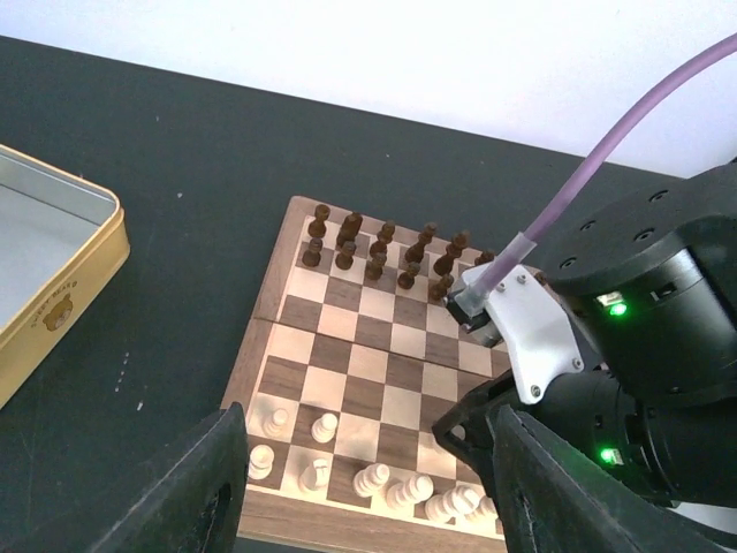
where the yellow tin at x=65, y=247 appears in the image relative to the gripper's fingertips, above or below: above
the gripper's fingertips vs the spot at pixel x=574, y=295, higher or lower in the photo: lower
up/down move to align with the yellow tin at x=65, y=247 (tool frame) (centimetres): 6 down
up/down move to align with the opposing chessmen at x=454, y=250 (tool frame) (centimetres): 8 down
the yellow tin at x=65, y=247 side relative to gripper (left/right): left
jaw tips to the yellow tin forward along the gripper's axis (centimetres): 26
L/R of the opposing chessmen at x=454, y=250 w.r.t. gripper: right
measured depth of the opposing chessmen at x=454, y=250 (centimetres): 41
